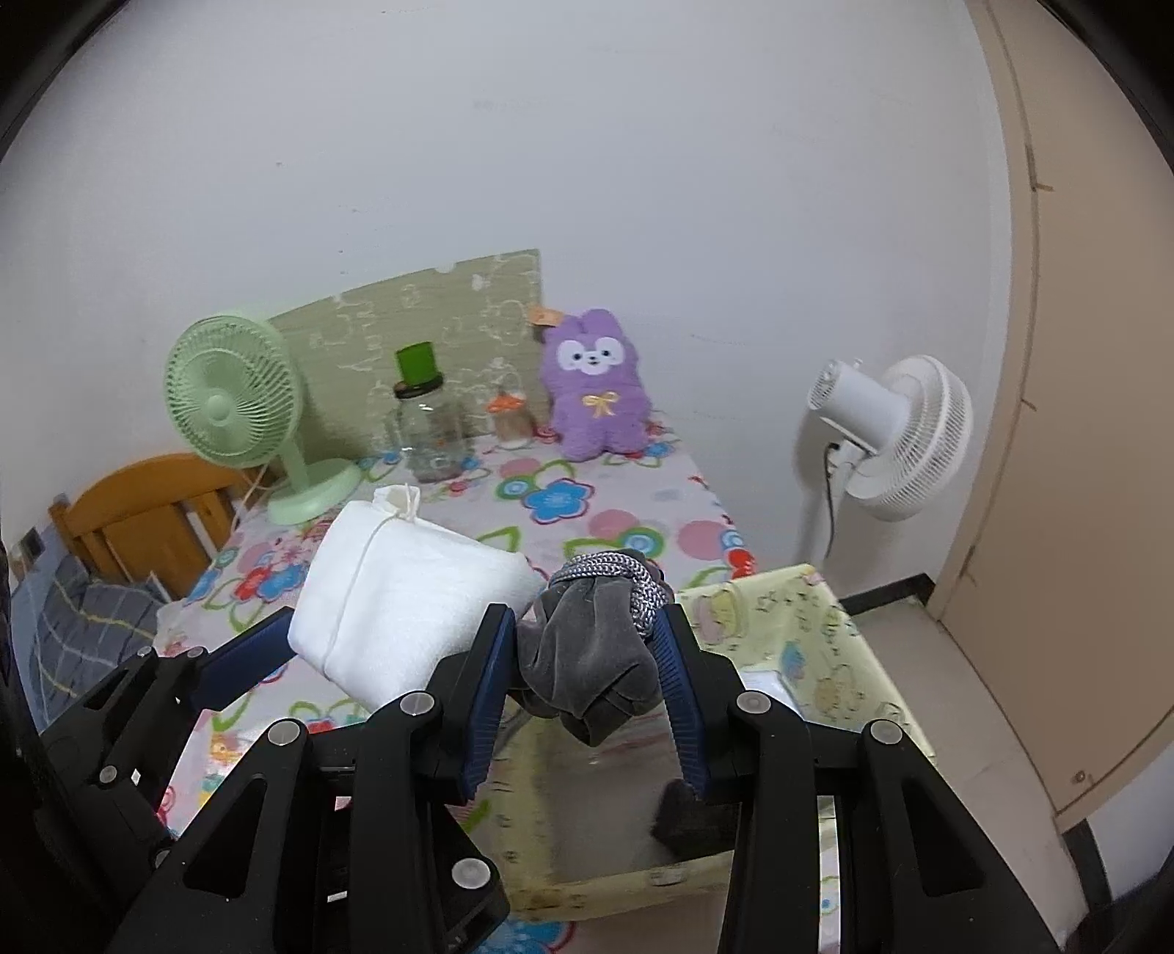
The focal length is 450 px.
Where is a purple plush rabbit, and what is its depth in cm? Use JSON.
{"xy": [588, 359], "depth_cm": 59.8}
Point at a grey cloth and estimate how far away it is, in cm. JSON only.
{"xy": [585, 660], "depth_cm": 10.8}
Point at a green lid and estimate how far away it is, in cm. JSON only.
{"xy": [417, 362], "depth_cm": 53.7}
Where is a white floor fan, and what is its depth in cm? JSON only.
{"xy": [907, 425], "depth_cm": 56.7}
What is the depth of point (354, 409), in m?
0.688
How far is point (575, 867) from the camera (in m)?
0.197
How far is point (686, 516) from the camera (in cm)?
48.1
